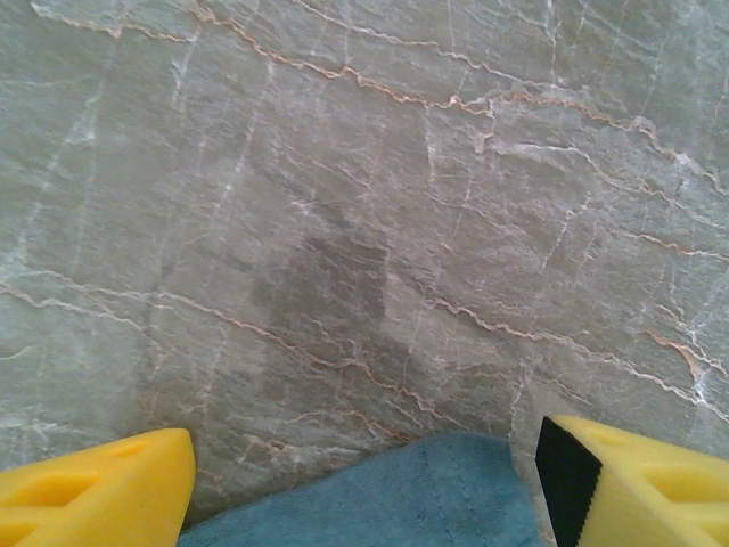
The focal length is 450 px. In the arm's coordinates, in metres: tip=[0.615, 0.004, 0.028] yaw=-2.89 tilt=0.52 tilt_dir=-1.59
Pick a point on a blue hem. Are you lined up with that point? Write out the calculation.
Blue hem: pixel (399, 491)
Spot straight below the gripper: (360, 430)
Gap right in the image ≈ 0.009 m
Gap up in the image ≈ -0.015 m
Image right, in the arm's axes = (cos(yaw), sin(yaw)) = (cos(-2.89), sin(-2.89)) = (-0.969, -0.249)
Image up, in the arm's axes = (-sin(yaw), cos(yaw)) = (0.249, -0.969)
Move = gap right × image right + gap up × image up = 0.009 × (-0.969, -0.249) + (-0.015) × (0.249, -0.969) = (-0.012, 0.012) m
Target = tip + move = (0.615, 0.004) + (-0.012, 0.012) = (0.603, 0.016) m
Distance to move = √((-0.012)² + 0.012²) = 0.017 m
Lined up (within 0.02 m)? 0.017 < 0.02, so yes
